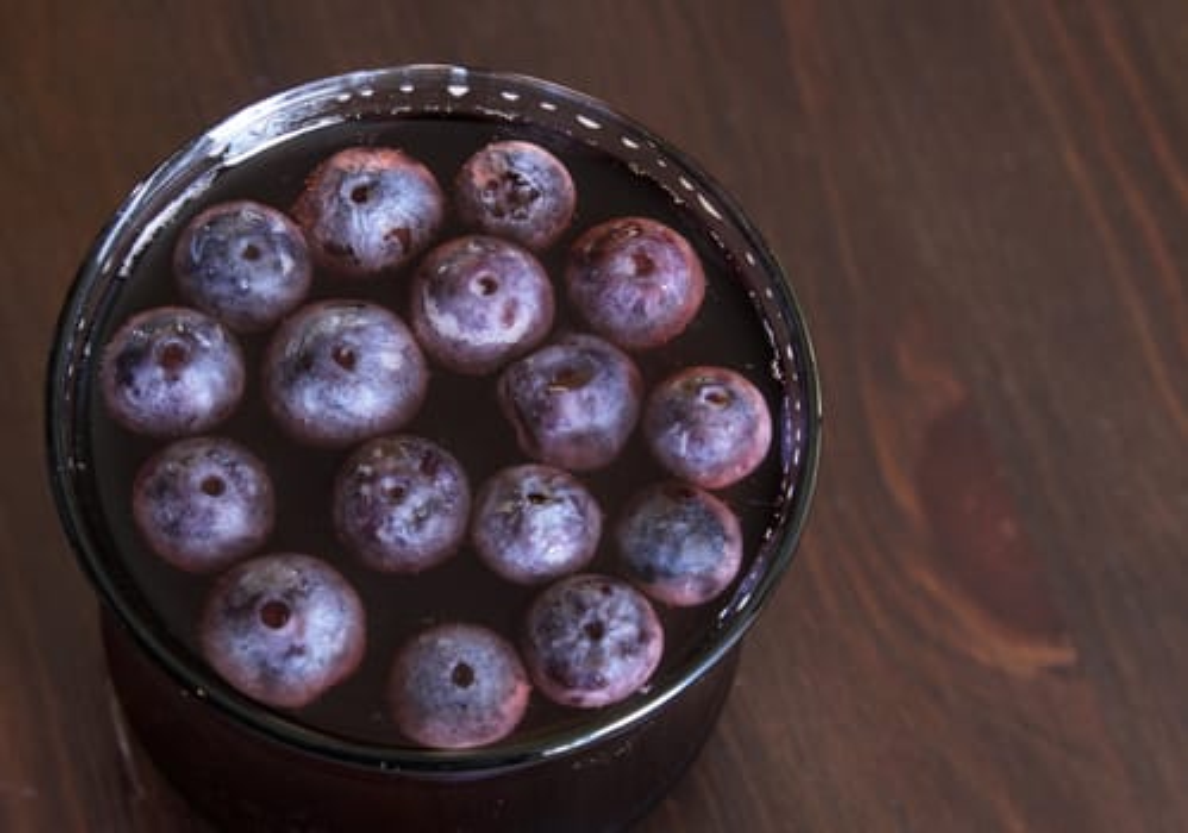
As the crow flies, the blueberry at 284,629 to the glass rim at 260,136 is 61 mm.
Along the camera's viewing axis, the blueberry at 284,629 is 281 mm out.
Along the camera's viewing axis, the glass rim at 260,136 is 314 mm out.
